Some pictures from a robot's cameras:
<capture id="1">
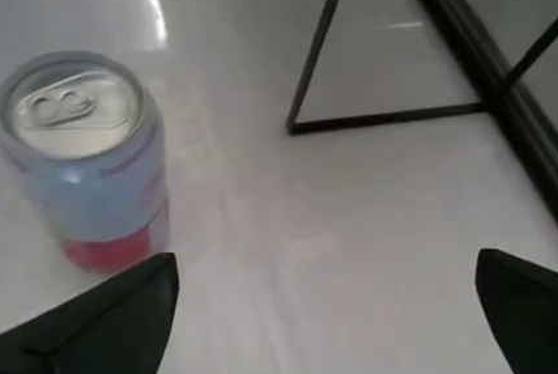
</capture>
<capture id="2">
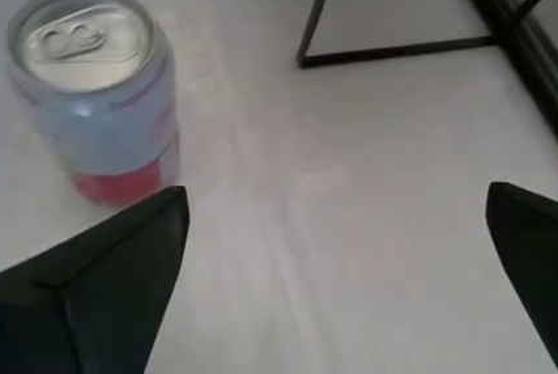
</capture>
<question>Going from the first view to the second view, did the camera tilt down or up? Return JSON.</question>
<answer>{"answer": "down"}</answer>
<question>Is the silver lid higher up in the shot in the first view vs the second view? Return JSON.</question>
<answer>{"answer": "no"}</answer>
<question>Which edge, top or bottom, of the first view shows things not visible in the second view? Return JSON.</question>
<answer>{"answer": "top"}</answer>
